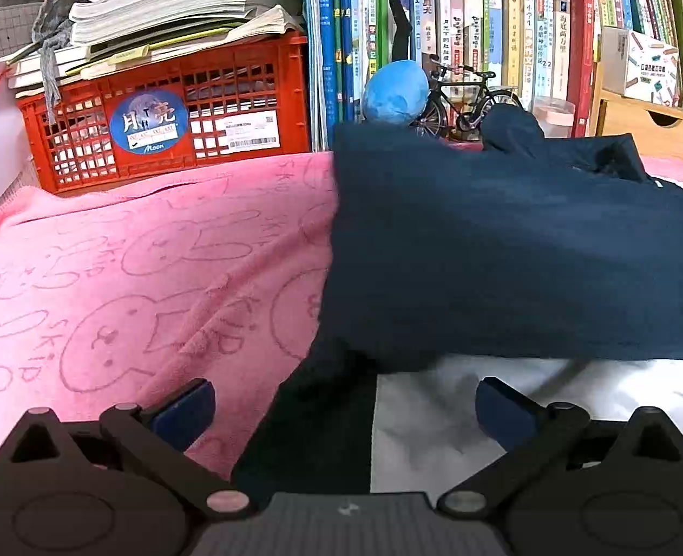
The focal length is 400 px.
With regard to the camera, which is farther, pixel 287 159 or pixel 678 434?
pixel 287 159

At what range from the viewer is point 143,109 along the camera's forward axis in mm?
389

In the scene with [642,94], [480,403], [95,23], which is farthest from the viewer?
[642,94]

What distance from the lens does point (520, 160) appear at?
0.906 ft

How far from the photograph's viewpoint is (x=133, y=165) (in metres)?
0.424

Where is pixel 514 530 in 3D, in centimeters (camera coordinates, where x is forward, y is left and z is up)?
(4.8, -2.6, -3.8)

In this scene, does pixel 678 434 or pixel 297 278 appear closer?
pixel 678 434

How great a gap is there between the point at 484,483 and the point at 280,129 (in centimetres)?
40.8

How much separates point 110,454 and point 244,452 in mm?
56

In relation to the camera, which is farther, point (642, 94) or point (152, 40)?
point (642, 94)

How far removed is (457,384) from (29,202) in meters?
0.469

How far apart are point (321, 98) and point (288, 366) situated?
12.94 inches

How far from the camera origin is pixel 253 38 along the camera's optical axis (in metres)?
0.313

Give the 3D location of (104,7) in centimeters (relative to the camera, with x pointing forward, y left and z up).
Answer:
(28.2, 23.5, 26.8)

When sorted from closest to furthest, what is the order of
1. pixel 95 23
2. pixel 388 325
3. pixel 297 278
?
pixel 388 325 → pixel 297 278 → pixel 95 23

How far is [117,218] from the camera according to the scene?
32.0 cm

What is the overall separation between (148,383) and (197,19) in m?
0.311

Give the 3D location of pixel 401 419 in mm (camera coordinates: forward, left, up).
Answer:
(129, -20, -47)

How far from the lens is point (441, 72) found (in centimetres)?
41.7

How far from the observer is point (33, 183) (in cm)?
40.5

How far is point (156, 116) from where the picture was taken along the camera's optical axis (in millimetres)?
395

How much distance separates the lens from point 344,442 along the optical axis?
12.4cm
